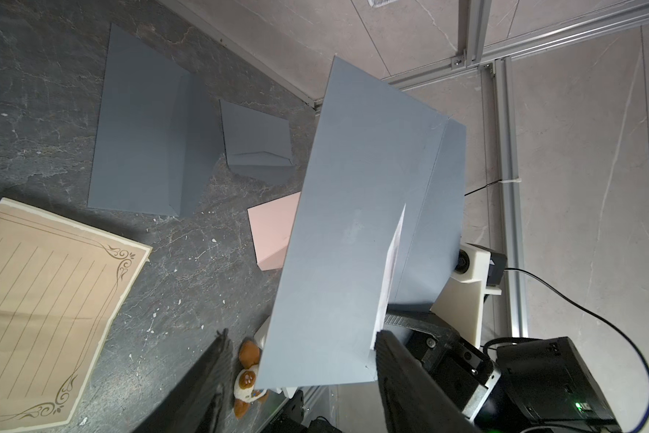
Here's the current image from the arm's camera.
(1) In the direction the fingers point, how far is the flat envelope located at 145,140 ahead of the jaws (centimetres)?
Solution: That'd be 28.0 cm.
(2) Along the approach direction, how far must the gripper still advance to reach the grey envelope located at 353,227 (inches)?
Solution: 3.6 in.
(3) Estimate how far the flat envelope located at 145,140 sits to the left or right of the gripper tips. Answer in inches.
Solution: Roughly 8.6 in to the left for the flat envelope located at 145,140.
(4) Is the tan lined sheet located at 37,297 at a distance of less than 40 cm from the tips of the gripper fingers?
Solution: yes
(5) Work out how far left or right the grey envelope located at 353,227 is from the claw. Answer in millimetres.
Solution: 36 mm to the right, more or less.
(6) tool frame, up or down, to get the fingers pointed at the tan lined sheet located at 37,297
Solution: In the tool frame, the vertical direction toward the tan lined sheet located at 37,297 is down.
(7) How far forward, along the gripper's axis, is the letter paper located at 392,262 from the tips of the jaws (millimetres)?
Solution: 98 mm.
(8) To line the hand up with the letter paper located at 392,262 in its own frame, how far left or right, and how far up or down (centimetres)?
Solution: Aligning the claw with the letter paper located at 392,262 in the gripper's own frame takes 7.2 cm to the right and 3.8 cm down.
